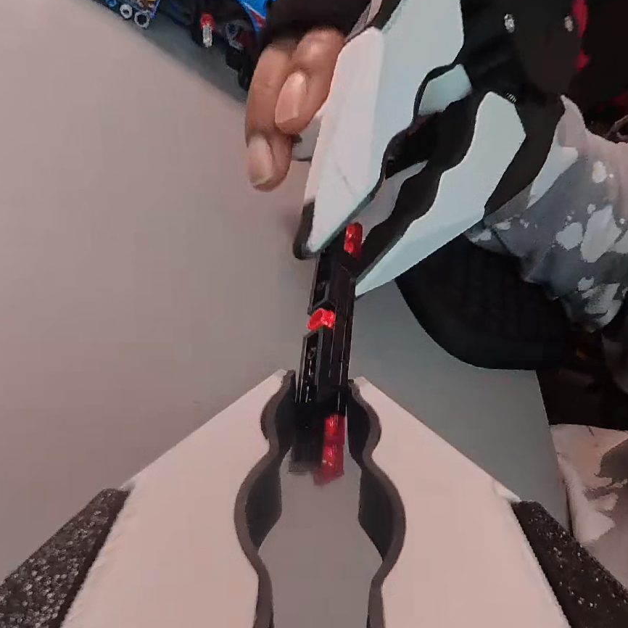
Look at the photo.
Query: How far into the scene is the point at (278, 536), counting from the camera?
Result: 19.8 centimetres
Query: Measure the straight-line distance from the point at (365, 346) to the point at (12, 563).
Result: 19.5 centimetres
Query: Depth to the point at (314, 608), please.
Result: 18.7 centimetres
